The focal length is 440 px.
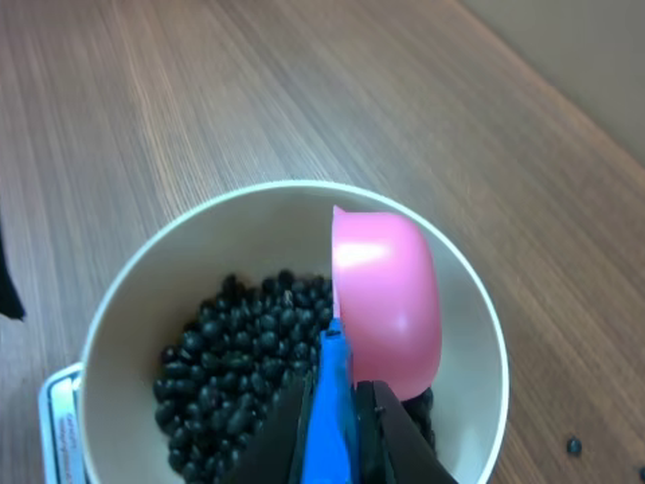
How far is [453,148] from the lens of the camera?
1.219ft

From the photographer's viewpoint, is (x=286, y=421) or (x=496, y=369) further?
(x=496, y=369)

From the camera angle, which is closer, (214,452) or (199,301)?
(214,452)

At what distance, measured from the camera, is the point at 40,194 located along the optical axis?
356 mm

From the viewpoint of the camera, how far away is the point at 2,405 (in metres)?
0.27

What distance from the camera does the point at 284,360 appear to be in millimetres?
220

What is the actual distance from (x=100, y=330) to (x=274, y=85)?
1.010 ft

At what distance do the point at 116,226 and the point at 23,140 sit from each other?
0.463 ft

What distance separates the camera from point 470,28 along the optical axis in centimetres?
46.7

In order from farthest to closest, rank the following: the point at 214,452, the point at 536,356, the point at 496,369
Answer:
the point at 536,356
the point at 214,452
the point at 496,369

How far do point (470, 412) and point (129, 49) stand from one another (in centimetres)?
47.0

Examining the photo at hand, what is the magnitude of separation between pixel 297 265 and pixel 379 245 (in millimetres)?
113

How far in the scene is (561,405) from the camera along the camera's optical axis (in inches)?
10.04

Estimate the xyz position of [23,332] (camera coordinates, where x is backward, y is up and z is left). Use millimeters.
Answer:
(-292, -59, 195)

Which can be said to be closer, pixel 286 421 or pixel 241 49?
pixel 286 421

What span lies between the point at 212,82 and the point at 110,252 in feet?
0.65

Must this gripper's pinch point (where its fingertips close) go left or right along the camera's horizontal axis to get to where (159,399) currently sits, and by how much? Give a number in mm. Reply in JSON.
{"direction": "left", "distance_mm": 80}

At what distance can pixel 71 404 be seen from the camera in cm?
24.8

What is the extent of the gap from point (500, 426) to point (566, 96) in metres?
0.37

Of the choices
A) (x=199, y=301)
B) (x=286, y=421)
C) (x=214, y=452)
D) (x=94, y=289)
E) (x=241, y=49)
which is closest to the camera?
(x=286, y=421)

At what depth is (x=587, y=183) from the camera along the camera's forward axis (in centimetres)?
34.7

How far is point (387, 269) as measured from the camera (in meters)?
0.14

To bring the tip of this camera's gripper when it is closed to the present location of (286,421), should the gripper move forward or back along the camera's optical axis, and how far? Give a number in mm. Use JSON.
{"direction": "back", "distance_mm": 23}

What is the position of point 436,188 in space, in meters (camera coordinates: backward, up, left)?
(-0.348, 0.043, -0.092)

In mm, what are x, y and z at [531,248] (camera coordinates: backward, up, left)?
(-315, -4, -155)

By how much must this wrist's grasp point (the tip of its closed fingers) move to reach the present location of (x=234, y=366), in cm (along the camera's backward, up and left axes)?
(-11.8, -2.6, 4.6)

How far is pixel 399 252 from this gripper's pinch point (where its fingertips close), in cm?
6.0
